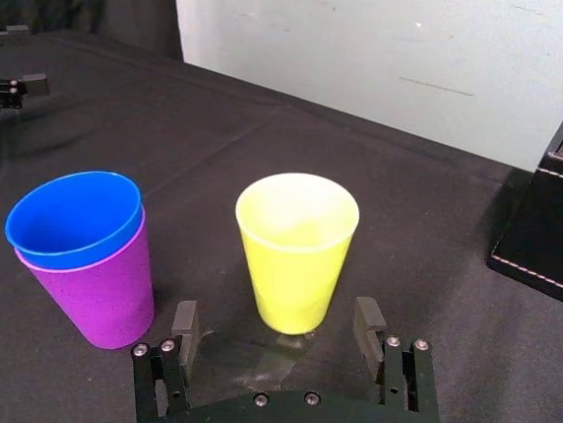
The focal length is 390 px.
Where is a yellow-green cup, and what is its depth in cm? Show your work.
Location: (297, 218)
Opposite edges: (288, 174), (322, 320)
Size in pixels = sqrt((322 - 288)**2 + (320 - 174)**2) = 150 px
Physical size ~ 8.9 cm
Depth = focal length * physical size / size in pixels = 390 * 8.9 / 150 = 23.1 cm
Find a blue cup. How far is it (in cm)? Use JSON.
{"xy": [78, 218], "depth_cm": 22.3}
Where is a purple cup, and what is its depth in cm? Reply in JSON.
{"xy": [104, 295], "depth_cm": 19.0}
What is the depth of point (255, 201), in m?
0.218
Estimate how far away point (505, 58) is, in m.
0.550
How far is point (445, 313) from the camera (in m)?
0.245
